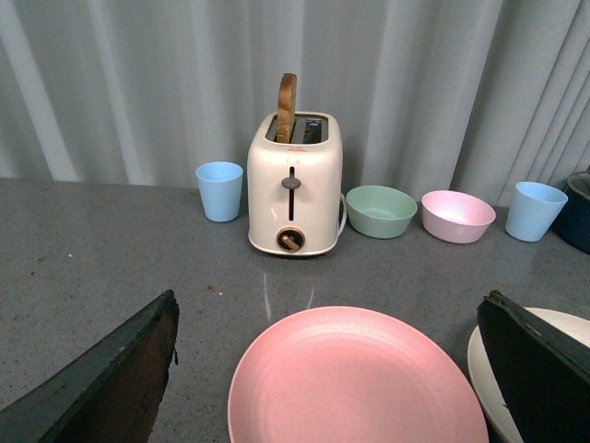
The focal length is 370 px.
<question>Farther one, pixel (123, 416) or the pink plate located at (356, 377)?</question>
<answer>the pink plate located at (356, 377)</answer>
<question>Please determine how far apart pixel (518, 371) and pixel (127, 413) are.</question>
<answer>8.6cm</answer>
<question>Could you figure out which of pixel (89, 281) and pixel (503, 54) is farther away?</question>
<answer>pixel (503, 54)</answer>
